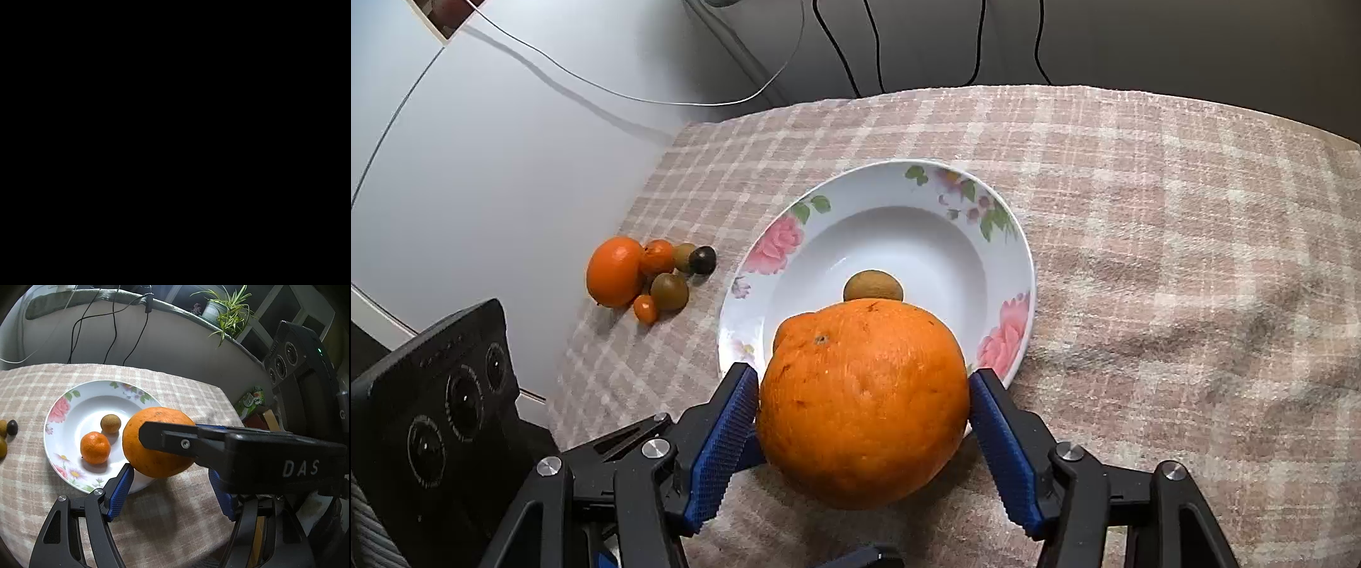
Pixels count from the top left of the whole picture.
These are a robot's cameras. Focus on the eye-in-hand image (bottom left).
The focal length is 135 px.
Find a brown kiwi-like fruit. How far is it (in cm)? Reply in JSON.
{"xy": [111, 423], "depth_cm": 15.5}
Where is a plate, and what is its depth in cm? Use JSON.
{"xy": [66, 407], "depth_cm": 14.1}
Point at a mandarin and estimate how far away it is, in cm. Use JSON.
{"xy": [94, 447], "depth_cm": 12.2}
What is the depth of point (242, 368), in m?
0.546
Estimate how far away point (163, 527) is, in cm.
12.9
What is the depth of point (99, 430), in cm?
16.7
